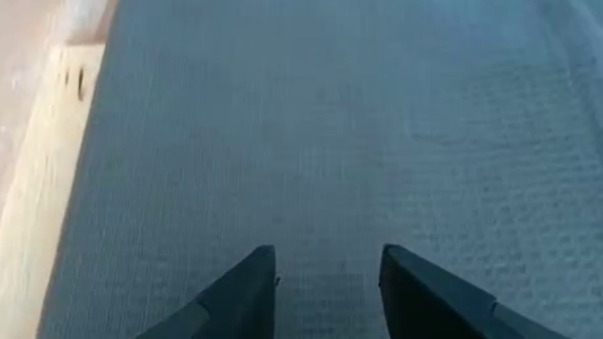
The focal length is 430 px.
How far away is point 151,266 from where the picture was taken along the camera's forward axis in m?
0.125

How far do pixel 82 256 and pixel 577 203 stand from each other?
0.158 meters

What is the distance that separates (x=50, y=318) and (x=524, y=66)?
0.187 m

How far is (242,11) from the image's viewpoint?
18.3cm

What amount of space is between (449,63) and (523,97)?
29 mm

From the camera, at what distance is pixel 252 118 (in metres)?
0.154

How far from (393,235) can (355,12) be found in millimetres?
100

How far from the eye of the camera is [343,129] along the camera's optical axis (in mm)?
153

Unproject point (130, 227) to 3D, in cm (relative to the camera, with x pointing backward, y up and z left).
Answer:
(-13.1, -1.8, 5.4)

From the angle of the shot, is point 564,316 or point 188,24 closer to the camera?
point 564,316

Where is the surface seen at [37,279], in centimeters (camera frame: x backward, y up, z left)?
(-12.1, -3.3, 7.9)

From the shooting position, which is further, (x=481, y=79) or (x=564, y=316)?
(x=481, y=79)

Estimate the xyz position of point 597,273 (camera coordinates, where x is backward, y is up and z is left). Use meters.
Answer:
(-0.129, -0.031, -0.088)

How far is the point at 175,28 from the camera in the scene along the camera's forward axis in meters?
0.177

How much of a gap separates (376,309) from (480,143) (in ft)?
0.231

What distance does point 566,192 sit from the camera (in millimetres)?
143

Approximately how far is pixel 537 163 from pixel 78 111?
164 millimetres

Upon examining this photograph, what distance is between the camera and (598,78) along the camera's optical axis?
169 millimetres

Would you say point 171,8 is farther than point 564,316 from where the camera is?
Yes

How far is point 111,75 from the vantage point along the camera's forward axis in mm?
163

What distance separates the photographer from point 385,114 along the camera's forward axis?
0.514ft
